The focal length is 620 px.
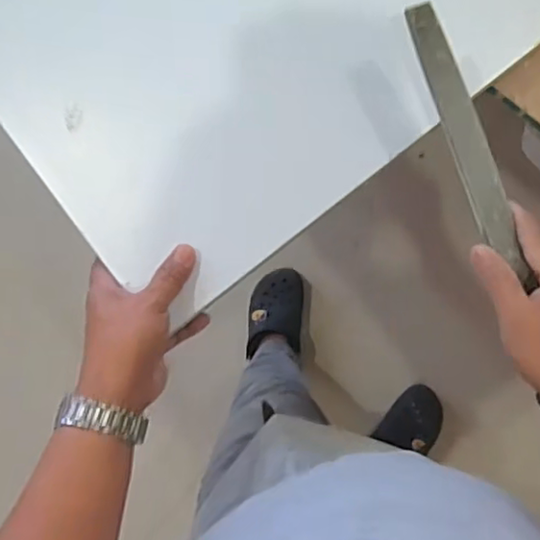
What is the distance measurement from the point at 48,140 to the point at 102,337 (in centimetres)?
18.2

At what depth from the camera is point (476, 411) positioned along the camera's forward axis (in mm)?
1208

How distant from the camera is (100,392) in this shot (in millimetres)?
448

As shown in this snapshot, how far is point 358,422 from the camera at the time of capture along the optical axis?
1211mm

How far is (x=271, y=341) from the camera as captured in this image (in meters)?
1.230

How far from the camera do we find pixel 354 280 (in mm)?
1305

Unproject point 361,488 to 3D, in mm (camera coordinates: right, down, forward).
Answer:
(55, 123, 359)

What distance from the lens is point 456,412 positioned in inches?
48.17

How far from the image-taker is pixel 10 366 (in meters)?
1.819

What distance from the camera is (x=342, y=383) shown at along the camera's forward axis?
130.7 cm

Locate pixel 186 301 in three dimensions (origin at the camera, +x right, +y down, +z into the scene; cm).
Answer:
(-6.4, 2.3, 51.8)

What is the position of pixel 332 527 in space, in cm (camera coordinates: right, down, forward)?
(3.5, 13.1, 32.7)

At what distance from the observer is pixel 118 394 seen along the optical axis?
0.450 meters

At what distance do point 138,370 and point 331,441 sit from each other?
0.620 ft
